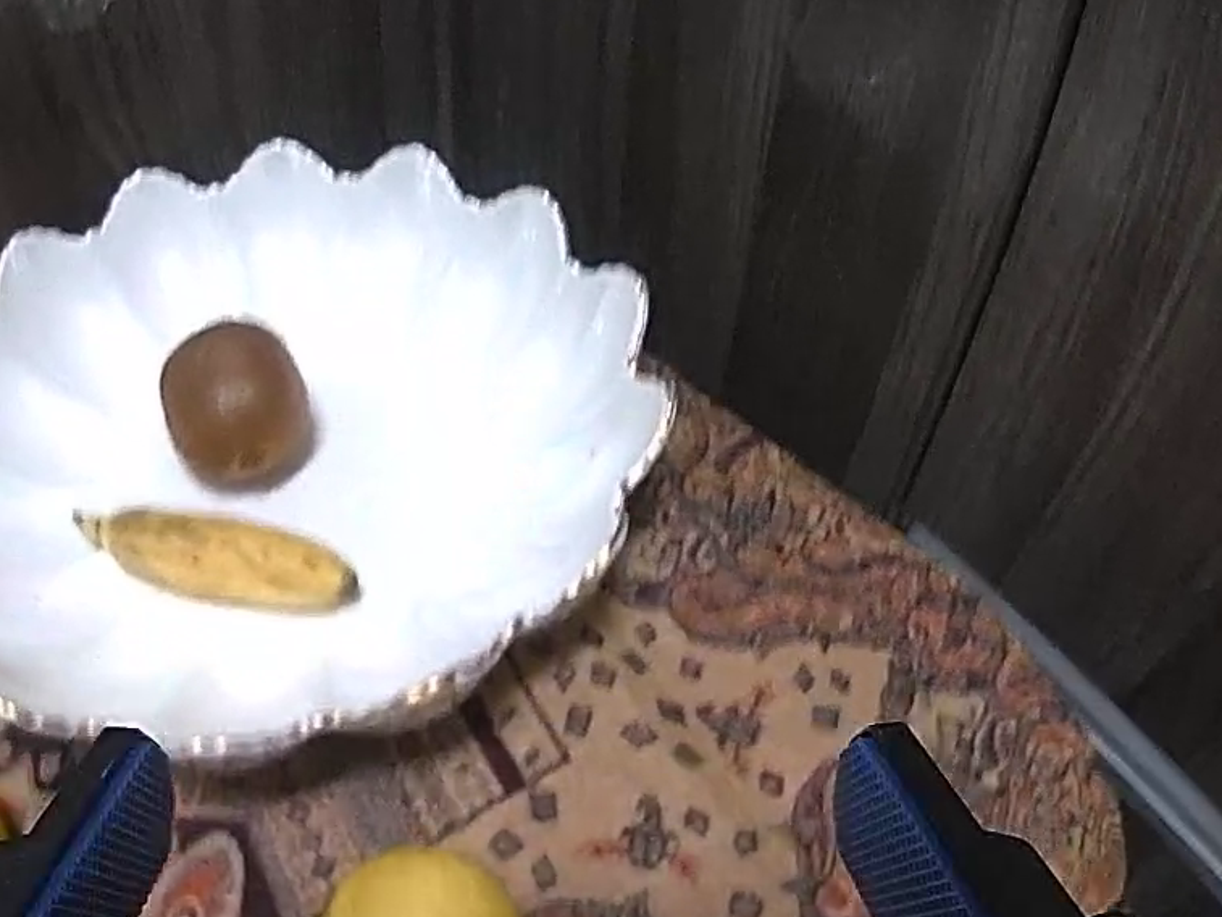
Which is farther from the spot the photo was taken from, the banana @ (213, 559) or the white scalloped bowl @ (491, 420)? white scalloped bowl
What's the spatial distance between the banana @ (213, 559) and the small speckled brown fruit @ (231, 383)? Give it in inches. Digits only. 2.7
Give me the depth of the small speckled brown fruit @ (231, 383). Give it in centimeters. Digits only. 35.1
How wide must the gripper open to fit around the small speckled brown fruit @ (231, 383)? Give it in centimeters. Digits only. 5.3
